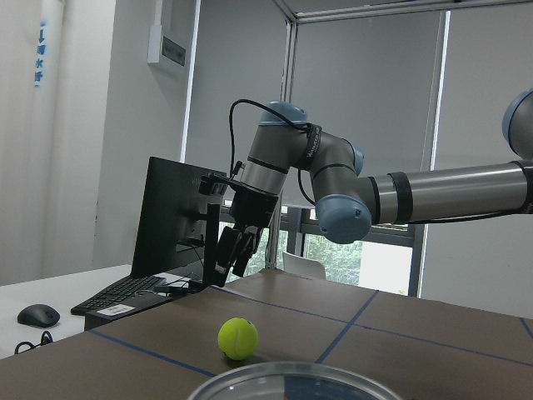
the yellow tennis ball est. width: 0.067 m
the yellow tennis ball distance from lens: 0.636 m
